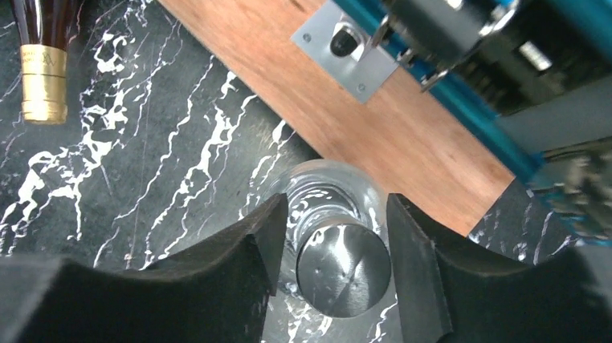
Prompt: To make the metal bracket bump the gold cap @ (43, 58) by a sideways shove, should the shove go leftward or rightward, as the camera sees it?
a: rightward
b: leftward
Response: b

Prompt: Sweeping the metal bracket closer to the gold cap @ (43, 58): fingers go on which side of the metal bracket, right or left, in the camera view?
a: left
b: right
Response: b

